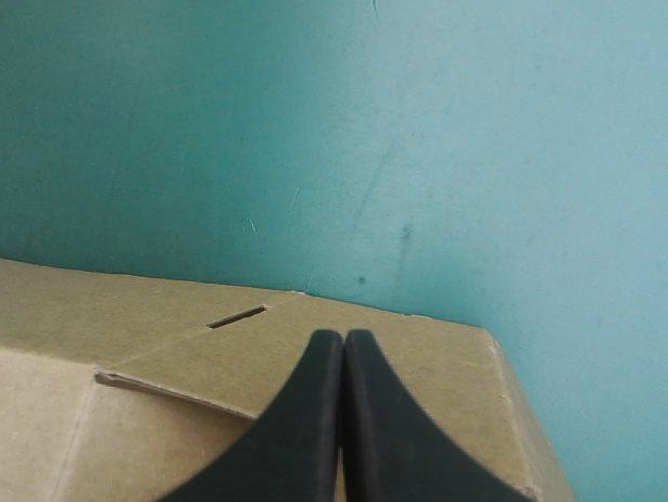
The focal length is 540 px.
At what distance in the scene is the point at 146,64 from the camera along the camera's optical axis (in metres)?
0.35

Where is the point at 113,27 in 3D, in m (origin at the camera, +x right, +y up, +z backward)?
(-0.148, 0.150, -0.358)

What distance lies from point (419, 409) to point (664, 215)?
10.39 inches

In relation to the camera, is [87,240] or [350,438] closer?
[350,438]

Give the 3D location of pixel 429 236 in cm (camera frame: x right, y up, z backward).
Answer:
(5.6, 0.9, -31.3)

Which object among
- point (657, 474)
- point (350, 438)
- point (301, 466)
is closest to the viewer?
point (301, 466)

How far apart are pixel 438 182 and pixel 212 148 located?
0.472ft

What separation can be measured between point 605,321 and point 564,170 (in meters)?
0.09

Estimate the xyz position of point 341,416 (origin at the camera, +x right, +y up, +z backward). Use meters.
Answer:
(0.001, -0.031, -0.103)

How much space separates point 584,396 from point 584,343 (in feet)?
0.09

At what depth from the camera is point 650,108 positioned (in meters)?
0.29

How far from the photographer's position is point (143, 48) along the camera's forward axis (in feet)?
1.16

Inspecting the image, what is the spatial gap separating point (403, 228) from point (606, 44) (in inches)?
6.05

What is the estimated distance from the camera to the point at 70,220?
35.7 centimetres

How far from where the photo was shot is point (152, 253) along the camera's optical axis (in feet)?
1.13

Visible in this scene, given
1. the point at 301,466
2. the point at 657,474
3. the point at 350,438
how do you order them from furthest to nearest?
the point at 657,474, the point at 350,438, the point at 301,466

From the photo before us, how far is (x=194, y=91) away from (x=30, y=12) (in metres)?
0.14

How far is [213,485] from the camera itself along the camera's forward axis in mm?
65

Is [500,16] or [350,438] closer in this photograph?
[350,438]

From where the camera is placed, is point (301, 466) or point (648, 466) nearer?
point (301, 466)

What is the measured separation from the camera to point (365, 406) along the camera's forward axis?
0.09m

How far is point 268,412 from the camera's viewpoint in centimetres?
8.6

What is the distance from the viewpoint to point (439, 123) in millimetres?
315
